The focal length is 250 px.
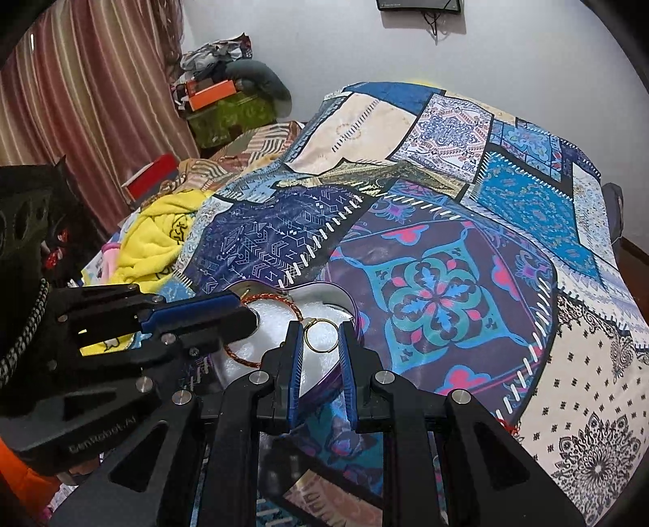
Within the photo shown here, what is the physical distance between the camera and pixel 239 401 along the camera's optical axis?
0.07m

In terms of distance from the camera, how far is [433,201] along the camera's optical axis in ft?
0.75

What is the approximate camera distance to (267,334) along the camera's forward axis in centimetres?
15.7

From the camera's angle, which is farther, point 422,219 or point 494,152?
point 494,152

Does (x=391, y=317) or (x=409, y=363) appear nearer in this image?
(x=409, y=363)

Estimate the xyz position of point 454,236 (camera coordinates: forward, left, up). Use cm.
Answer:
(19.0, -11.9, 2.8)

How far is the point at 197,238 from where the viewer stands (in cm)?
34.6

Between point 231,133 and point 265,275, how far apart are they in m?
1.18

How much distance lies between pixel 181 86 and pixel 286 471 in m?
1.96

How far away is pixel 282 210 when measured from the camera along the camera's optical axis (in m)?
0.25

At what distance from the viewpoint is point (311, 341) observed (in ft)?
0.48

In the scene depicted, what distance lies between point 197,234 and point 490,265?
376 mm

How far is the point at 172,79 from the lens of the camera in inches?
50.25

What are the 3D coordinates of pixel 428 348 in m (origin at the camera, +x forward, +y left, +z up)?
(0.149, -0.075, -0.053)

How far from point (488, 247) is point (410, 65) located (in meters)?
1.28

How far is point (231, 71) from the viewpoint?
42.57 inches

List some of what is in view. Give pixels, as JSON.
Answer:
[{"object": "thin gold hoop", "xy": [321, 337]}]

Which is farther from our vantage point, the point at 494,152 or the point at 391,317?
the point at 494,152
